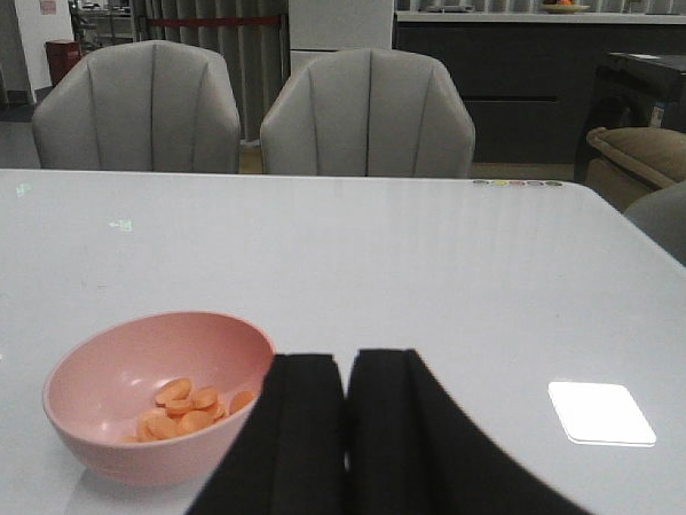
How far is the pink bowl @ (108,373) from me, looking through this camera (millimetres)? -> 383
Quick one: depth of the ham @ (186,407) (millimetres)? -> 382
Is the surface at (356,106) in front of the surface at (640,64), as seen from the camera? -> Yes
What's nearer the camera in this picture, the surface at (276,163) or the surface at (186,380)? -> surface at (186,380)
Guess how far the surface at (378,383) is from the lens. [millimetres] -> 109
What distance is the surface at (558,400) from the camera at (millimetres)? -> 412
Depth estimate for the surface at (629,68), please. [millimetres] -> 1717
